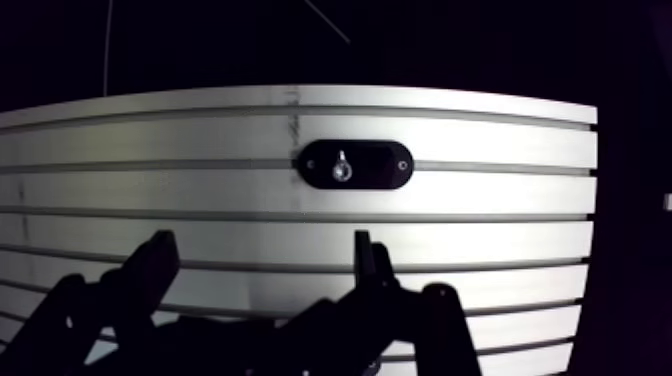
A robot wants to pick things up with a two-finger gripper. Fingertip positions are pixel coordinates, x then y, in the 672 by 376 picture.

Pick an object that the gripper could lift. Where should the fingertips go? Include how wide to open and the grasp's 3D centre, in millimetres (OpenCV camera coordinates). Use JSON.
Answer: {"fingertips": [[367, 126], [373, 201]], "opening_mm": 69, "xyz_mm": [35, -31, 349]}

